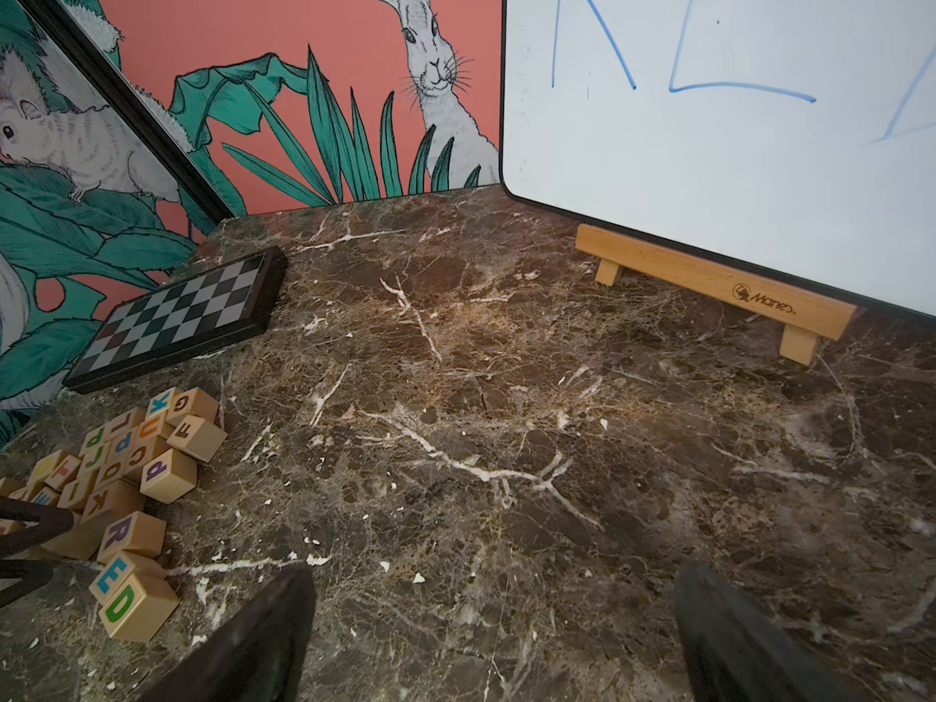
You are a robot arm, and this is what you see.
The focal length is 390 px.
| the small wooden easel left or right of hand | right |
| end effector to the small wooden easel axial | 0.162 m |
| required vertical fingertip shift to the small wooden easel, wrist frame | 0.005 m up |
